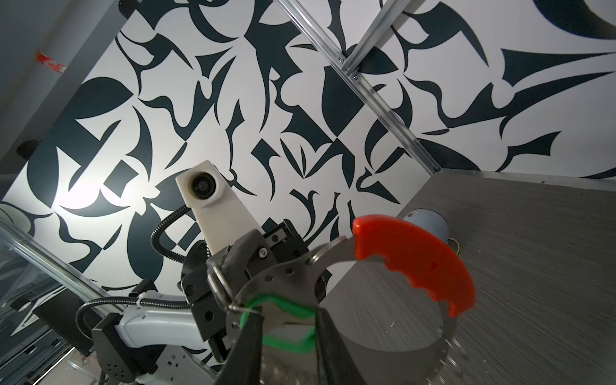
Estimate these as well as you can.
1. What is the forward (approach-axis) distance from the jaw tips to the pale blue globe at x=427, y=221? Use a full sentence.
Ignoring sideways offset, the pale blue globe at x=427, y=221 is ahead of the fingertips along the approach axis by 30.3 centimetres.
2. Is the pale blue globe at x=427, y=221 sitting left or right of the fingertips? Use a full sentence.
Measured against the claw, the pale blue globe at x=427, y=221 lies right.
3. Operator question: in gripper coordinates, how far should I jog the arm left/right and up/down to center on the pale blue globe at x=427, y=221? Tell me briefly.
Move 27.4 centimetres right and 15.5 centimetres down.
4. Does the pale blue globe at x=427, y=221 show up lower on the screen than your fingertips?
No.
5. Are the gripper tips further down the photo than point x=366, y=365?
No.
